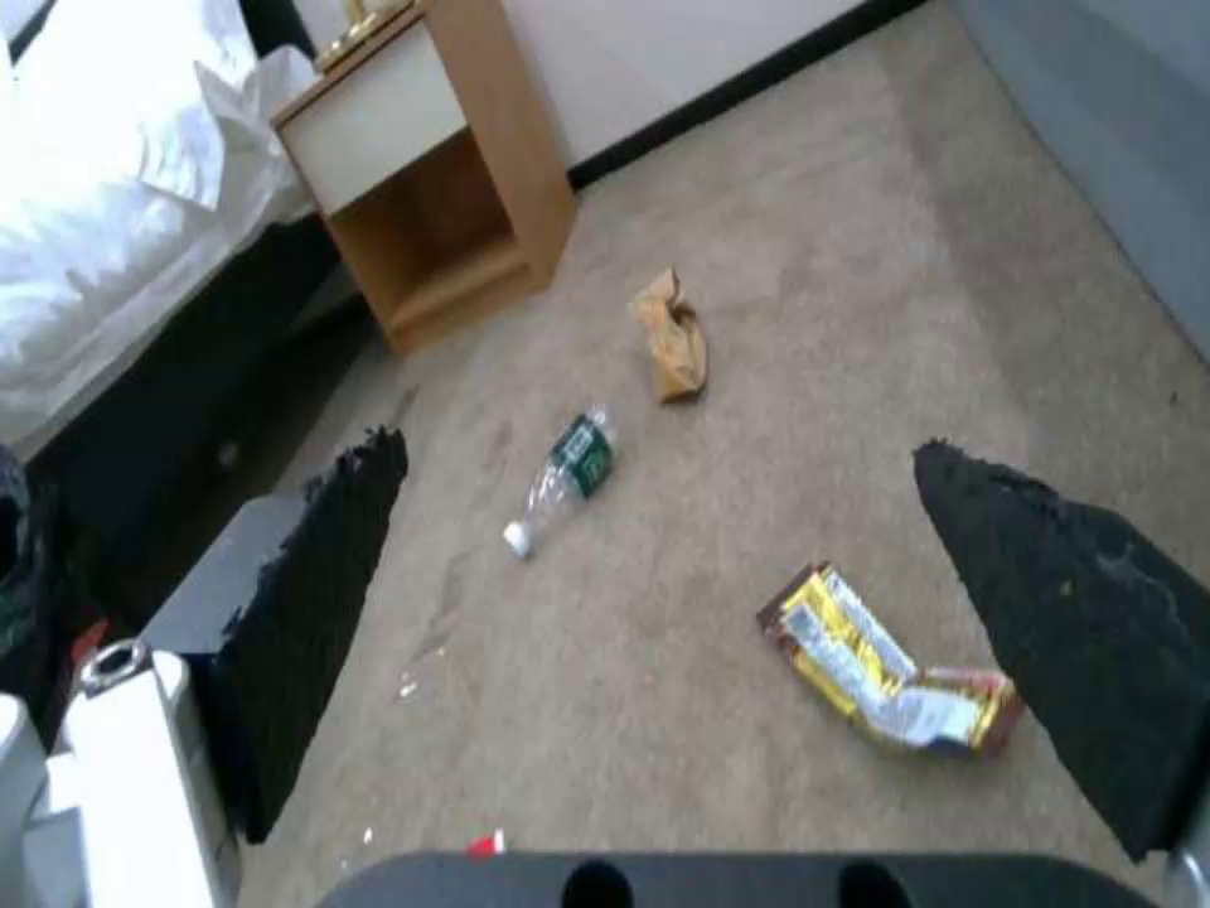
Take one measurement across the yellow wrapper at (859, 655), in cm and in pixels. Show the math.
Physical span: about 19.4 cm
Endpoints: (770, 600), (1001, 743)
Span in the image = sqrt((1001 - 770)^2 + (743 - 600)^2) = 272 px
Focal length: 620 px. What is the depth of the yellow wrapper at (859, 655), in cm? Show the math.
Distance from the camera = focal length * physical span / span in the image = 620 * 19.4 / 272 = 44.2 cm
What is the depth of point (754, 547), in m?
0.59
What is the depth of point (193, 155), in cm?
100.0
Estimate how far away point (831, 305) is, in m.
0.77
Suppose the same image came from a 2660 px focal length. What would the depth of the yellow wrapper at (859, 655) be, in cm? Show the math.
Distance from the camera = focal length * physical span / span in the image = 2660 * 19.4 / 272 = 189.7 cm
